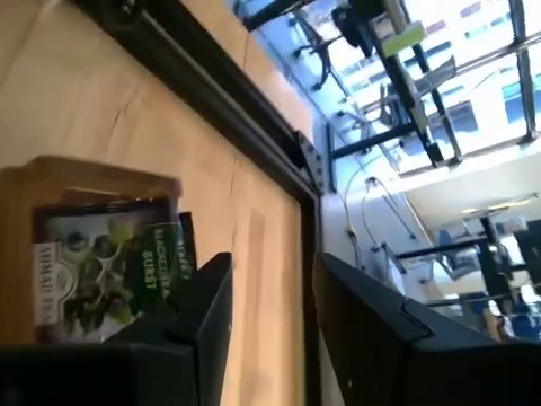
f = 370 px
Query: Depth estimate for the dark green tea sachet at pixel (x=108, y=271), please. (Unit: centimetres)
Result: ~13.1 centimetres
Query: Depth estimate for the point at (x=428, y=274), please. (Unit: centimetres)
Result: ~399.3 centimetres
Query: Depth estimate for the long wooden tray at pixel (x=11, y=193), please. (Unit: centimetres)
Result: ~12.1 centimetres
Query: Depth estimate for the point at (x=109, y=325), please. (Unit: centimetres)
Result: ~12.6 centimetres
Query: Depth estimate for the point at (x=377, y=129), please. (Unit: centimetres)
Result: ~359.9 centimetres
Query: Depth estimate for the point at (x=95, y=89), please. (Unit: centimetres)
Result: ~21.4 centimetres
